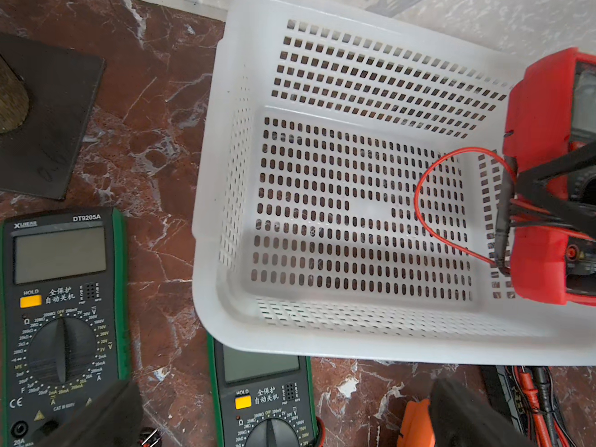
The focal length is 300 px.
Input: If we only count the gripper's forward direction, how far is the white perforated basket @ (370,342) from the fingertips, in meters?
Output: 0.08 meters
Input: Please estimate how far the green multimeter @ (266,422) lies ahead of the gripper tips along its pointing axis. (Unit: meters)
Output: 0.08 meters
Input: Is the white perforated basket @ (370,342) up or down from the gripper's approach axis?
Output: Down
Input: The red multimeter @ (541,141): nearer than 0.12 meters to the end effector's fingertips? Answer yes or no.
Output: No
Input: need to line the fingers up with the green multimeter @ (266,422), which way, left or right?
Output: Left
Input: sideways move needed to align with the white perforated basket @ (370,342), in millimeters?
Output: 56 millimeters to the right
